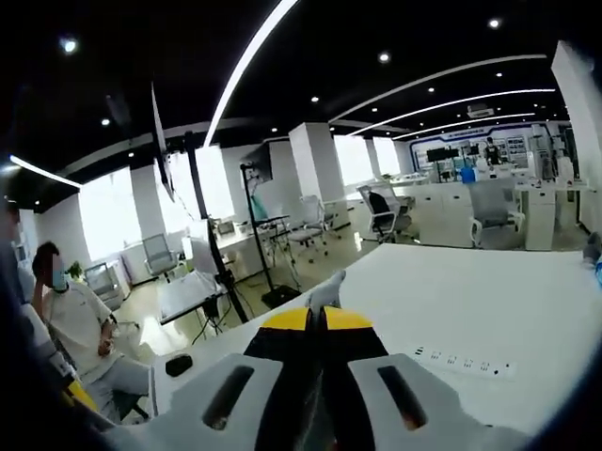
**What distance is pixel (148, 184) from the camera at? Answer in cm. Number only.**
350.7

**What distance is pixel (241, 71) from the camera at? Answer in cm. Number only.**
175.4

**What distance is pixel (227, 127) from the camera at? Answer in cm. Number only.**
379.2

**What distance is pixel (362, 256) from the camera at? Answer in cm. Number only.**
285.0

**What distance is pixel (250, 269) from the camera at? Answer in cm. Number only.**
307.2

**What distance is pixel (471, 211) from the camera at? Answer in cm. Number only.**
169.9

